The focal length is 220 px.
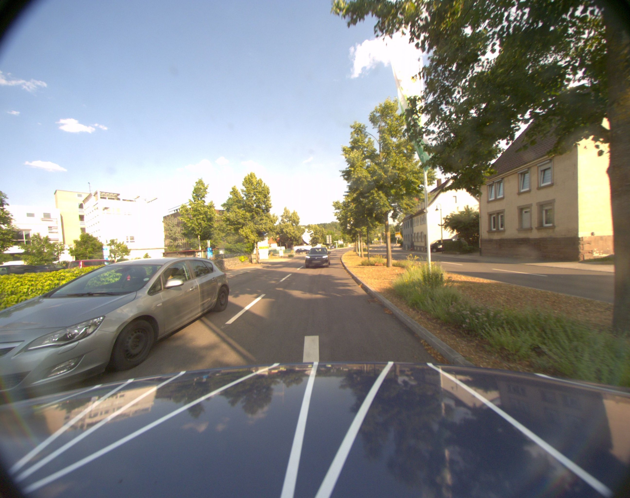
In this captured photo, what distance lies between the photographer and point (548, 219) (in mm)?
15769

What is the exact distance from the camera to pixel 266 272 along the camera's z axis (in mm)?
15809

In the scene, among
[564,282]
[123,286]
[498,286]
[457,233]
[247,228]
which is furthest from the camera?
[457,233]

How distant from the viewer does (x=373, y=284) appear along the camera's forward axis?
30.4 ft

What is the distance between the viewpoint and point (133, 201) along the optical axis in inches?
2276

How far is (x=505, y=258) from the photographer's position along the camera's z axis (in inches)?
754

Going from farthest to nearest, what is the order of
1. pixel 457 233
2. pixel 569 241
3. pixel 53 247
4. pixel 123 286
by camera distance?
pixel 53 247 > pixel 457 233 > pixel 569 241 > pixel 123 286

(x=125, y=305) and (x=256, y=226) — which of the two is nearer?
(x=125, y=305)

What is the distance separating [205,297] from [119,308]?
6.02 ft

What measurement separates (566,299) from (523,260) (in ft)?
44.9

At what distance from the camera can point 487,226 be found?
70.4ft

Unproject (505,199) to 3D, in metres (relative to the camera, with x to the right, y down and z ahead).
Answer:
(16.15, -4.46, 18.84)

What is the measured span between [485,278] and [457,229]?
21.1 meters

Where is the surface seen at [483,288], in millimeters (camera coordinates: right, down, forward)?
(5749, 1251, 7590)

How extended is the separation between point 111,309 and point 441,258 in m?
27.1

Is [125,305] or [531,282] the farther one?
[531,282]

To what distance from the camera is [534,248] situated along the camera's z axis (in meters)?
16.3

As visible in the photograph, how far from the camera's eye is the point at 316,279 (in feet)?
38.8

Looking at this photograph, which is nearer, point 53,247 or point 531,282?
point 531,282

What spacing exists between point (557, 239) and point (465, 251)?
12309mm

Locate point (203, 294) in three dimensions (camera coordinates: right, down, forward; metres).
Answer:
(-2.45, 0.94, 4.81)

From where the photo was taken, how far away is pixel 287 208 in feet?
131

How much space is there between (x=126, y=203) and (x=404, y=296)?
240 ft
